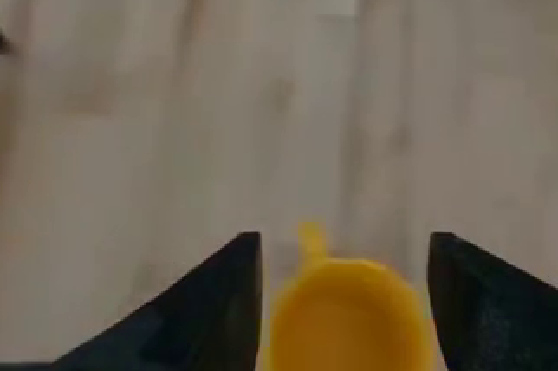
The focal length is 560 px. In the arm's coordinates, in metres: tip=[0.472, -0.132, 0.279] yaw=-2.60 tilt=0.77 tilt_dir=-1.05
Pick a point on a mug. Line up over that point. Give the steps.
Mug: at (342, 347)
Where the gripper would land: (313, 364)
Gap right in the picture ≈ 0.017 m
Gap up in the picture ≈ 0.009 m
Picture right, in the arm's axes = (cos(yaw), sin(yaw)) = (cos(-2.60), sin(-2.60)) = (-0.857, -0.516)
Picture up, in the arm's axes = (-sin(yaw), cos(yaw)) = (0.516, -0.857)
Move = gap right × picture right + gap up × picture up = 0.017 × (-0.857, -0.516) + 0.009 × (0.516, -0.857) = (-0.010, -0.016) m
Goal = tip + move = (0.472, -0.132) + (-0.010, -0.016) = (0.462, -0.148) m
Length of the move = √((-0.010)² + (-0.016)²) = 0.019 m
Already lined up (within 0.02 m)? 0.019 < 0.02, so yes
